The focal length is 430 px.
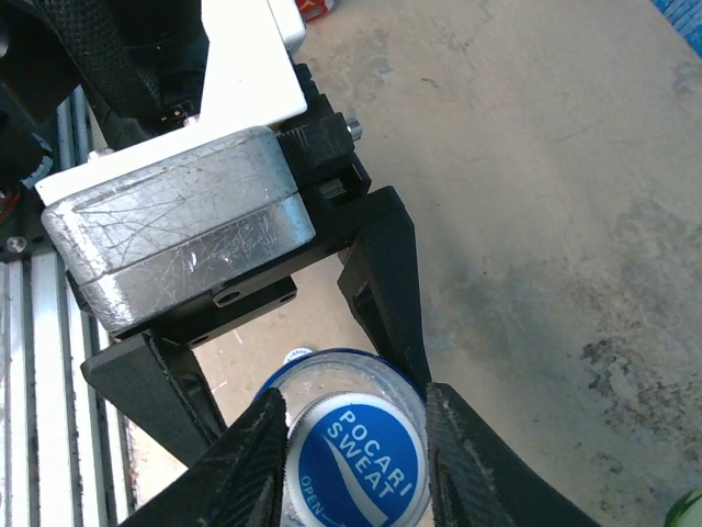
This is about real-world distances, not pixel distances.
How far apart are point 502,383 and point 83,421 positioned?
339mm

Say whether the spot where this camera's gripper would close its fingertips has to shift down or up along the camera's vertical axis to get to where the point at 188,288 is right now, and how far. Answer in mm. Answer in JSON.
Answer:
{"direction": "up", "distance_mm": 28}

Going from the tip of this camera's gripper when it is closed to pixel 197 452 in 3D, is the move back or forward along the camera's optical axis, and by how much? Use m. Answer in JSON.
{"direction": "forward", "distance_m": 0.033}

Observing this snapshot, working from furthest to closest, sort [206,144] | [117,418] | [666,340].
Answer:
[666,340] > [117,418] > [206,144]

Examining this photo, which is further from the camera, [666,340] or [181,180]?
[666,340]

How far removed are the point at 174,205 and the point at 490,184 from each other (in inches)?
16.10

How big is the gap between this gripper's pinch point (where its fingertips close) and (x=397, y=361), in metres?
0.057

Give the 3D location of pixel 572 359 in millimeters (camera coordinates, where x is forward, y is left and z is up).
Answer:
(367, -190, -85)

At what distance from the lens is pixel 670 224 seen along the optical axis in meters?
0.424

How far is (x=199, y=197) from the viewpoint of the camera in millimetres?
72

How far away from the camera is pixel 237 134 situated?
0.074 metres

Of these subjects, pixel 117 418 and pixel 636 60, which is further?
pixel 636 60

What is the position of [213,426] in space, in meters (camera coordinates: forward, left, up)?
(0.135, 0.044, -0.052)

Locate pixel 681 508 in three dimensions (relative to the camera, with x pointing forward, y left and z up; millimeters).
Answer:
(291, -225, -169)

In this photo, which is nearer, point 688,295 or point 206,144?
point 206,144

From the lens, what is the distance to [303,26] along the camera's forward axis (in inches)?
3.35

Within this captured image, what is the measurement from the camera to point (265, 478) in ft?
0.254

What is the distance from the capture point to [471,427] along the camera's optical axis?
0.071 m

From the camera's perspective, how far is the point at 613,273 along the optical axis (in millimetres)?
400

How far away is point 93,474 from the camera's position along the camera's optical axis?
12.58 inches

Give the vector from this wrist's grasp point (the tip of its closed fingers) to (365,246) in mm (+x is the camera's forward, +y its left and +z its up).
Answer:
(45, -3, 37)

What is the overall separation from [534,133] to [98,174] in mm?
476

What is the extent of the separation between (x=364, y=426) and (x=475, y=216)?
36.1cm

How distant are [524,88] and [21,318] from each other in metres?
0.557

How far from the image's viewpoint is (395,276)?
0.143 meters

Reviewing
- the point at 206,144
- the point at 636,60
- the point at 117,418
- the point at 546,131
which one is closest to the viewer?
the point at 206,144

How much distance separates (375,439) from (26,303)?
40.8cm
